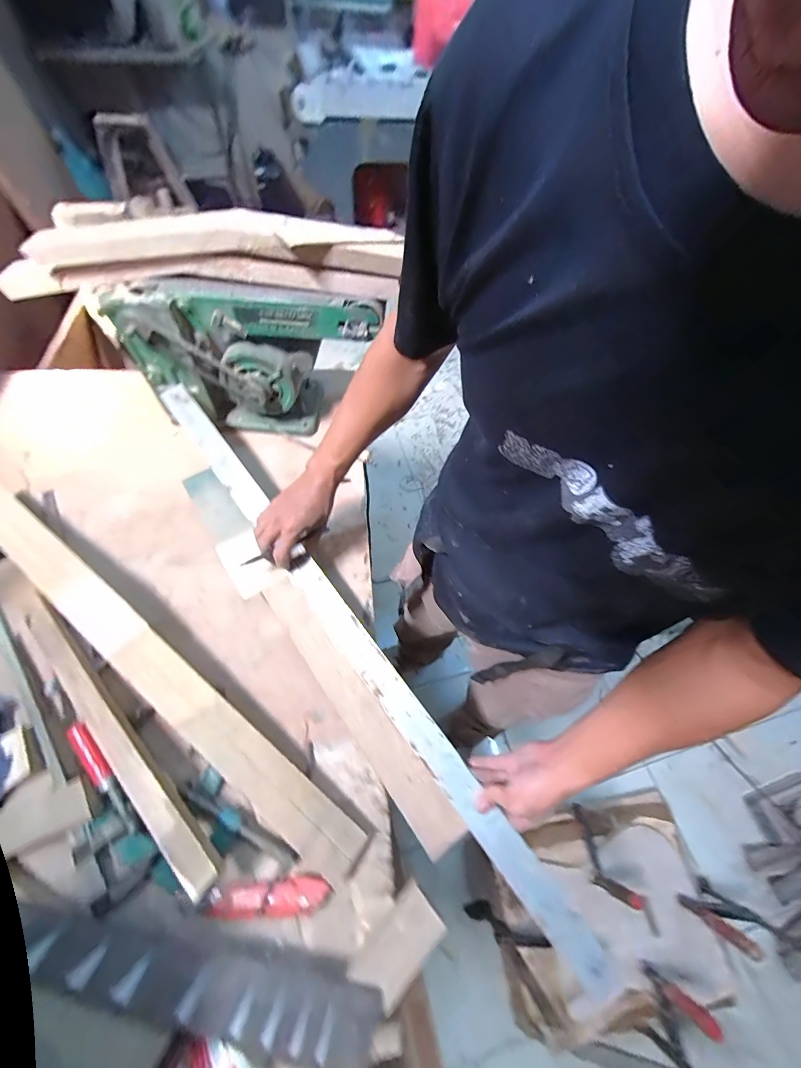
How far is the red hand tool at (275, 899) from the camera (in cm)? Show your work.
Opposite edges: (201, 911), (333, 890)
True span across the line of sight ≈ 15.5 cm
Span in pixels = sqrt((333 - 201)^2 + (911 - 890)^2) = 134 px
Focal length ≈ 370 px
Depth = focal length * true span / span in pixels = 370 * 15.5 / 134 = 42.8 cm
